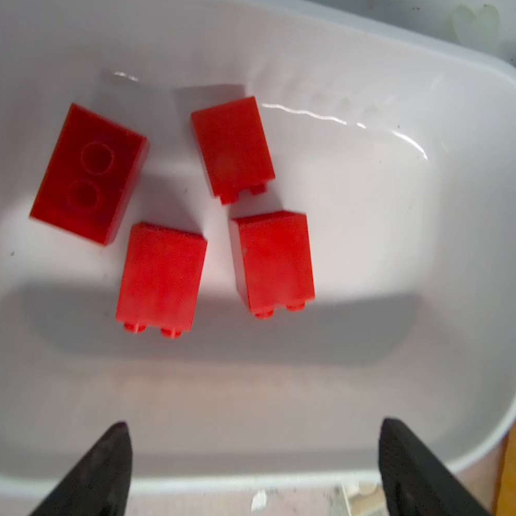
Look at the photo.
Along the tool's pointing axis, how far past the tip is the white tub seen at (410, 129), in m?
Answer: Approx. 0.133 meters
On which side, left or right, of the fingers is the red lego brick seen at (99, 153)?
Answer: Left
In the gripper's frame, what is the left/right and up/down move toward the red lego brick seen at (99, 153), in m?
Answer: Left by 0.063 meters; up by 0.050 meters
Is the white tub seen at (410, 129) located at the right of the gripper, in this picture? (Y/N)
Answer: Y
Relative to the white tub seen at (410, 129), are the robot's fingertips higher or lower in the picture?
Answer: Lower
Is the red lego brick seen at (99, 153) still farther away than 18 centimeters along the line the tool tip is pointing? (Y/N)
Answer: N
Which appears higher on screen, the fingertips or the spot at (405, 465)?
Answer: The fingertips
